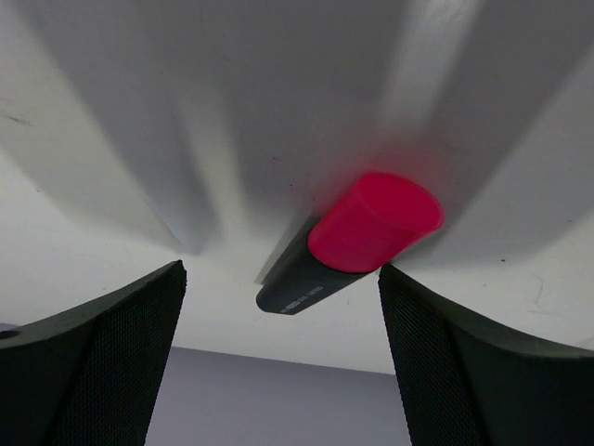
<question>How far from the camera would you say the point at (453, 254) is?</question>
<answer>Around 12.8 cm.</answer>
<question>Tell me how far into the scene the point at (164, 255) sits, measured from the camera.</question>
<answer>Roughly 15.8 cm from the viewpoint.</answer>
<question>Checking: how far is the point at (152, 349) from my camera right now?</question>
<answer>About 11.6 cm from the camera.</answer>
<question>Camera distance of the point at (261, 30)?</question>
<answer>It's roughly 6.4 cm from the lens.</answer>
